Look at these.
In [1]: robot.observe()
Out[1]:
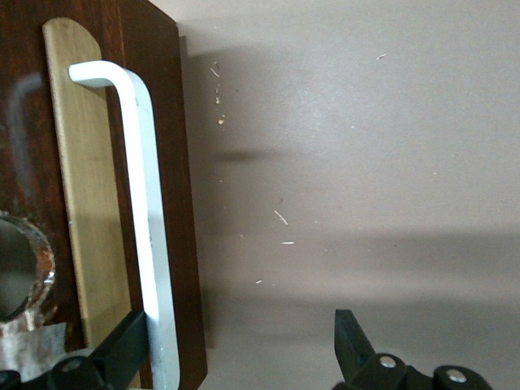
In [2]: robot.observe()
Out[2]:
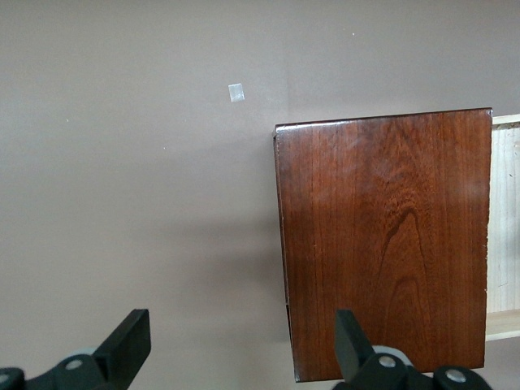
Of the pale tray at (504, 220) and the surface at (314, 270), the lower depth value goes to the surface at (314, 270).
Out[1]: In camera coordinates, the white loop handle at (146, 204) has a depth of 14 cm.
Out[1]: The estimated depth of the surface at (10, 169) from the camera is 14 cm.
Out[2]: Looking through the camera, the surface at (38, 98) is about 56 cm away.
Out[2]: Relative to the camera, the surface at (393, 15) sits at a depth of 54 cm.
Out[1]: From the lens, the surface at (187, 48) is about 29 cm away.
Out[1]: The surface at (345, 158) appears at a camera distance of 26 cm.
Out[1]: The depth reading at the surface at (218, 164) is 29 cm.
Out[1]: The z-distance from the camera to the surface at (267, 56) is 26 cm.
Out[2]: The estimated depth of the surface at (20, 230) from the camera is 60 cm.
